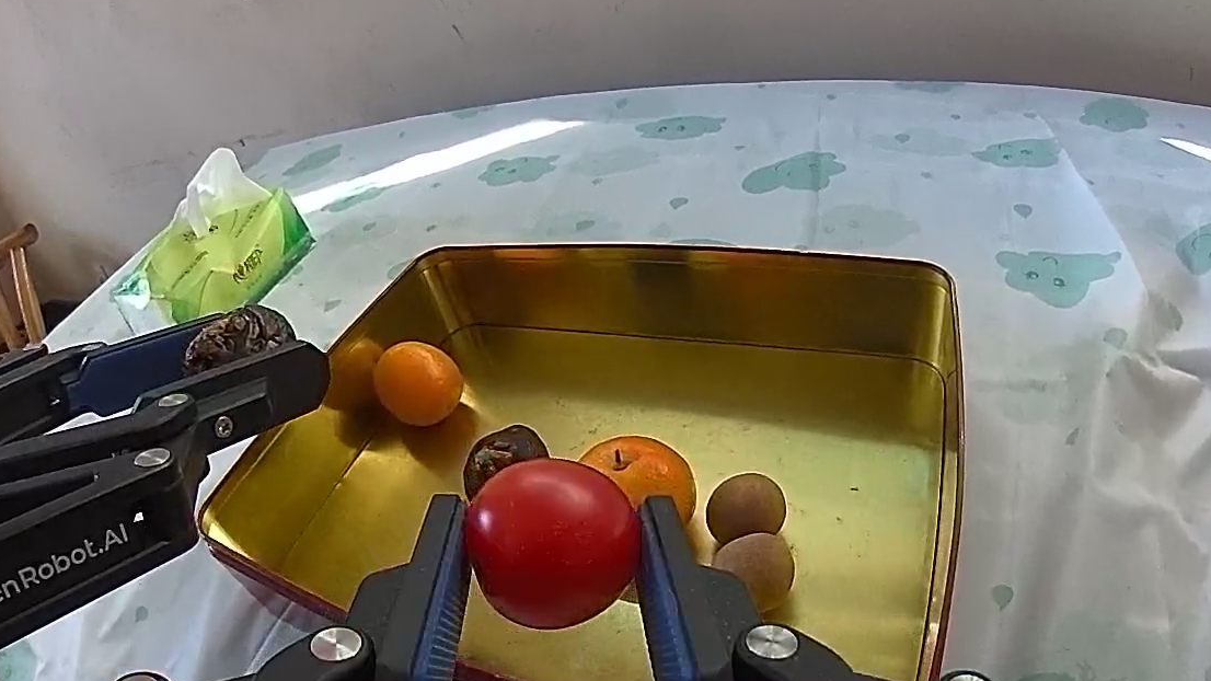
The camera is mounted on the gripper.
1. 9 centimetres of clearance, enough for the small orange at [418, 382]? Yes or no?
Yes.
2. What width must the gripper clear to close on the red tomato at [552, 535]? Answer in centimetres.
My estimate is 2.9 centimetres.
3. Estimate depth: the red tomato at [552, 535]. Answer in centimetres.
It's roughly 10.4 centimetres from the lens.
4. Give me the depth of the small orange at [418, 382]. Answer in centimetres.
I'd estimate 28.0 centimetres.
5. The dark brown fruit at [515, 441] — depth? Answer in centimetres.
Depth: 24.5 centimetres.
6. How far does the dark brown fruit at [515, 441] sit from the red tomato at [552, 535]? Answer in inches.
Roughly 5.6 inches.
